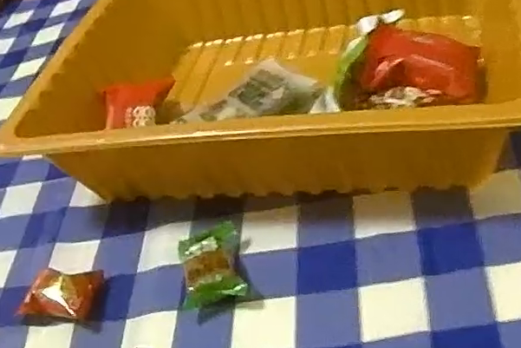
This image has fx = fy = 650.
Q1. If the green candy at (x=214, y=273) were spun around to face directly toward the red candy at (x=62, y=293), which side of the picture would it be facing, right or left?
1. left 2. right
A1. 1

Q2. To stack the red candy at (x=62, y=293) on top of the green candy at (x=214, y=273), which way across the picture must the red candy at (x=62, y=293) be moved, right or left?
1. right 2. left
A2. 1

